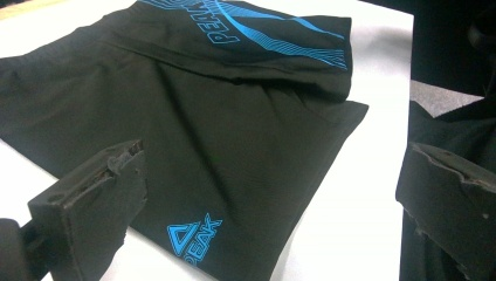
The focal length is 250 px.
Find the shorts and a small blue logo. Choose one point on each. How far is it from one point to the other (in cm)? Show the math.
Shorts: at (233, 129), depth ~ 22.1 cm
Small blue logo: at (193, 237), depth ~ 15.5 cm
Gap across the image ~ 7.2 cm
Depth gap = 22.1 - 15.5 = 6.6 cm
Straight-line distance = sqrt(gap across the image**2 + depth gap**2) = sqrt(7.2**2 + 6.6**2) = 9.8 cm
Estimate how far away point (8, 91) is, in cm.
23.0
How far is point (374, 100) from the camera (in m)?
0.278
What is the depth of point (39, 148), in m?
0.192
